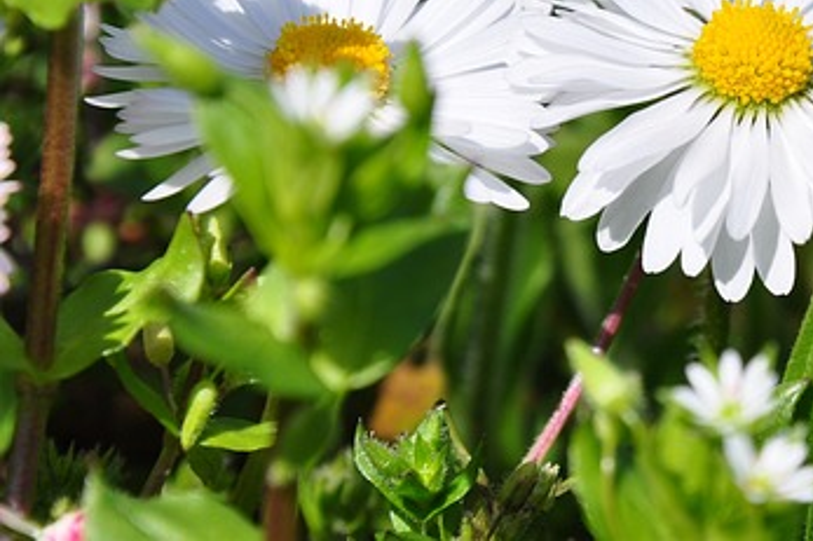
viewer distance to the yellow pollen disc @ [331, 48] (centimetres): 15.8
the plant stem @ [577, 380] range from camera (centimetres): 15.6
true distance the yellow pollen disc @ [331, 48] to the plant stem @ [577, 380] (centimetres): 2.3
